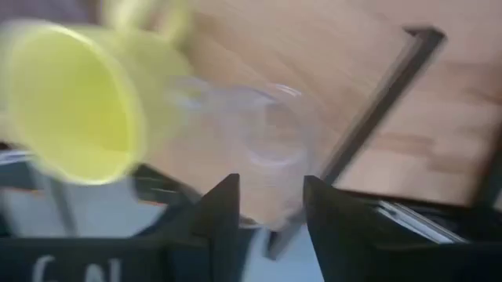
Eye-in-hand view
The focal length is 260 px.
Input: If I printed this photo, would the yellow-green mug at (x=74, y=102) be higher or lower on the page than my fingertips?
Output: higher
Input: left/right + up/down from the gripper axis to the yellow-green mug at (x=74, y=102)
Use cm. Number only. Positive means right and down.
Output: [-12.6, -2.1]
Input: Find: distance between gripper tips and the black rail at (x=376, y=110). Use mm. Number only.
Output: 95
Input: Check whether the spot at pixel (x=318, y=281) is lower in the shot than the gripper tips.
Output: yes
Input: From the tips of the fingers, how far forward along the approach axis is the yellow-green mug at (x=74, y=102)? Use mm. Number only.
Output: 71
